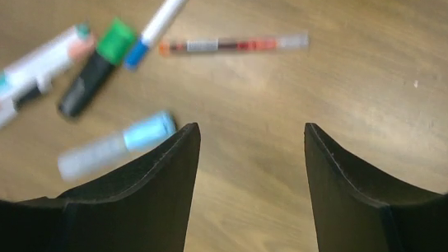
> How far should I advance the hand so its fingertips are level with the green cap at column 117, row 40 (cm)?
15.1 cm
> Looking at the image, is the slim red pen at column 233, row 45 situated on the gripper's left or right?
Left
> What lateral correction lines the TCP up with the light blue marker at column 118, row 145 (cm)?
13.0 cm left
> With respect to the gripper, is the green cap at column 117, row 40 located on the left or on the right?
Left
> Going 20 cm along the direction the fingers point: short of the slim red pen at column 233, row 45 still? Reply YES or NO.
NO
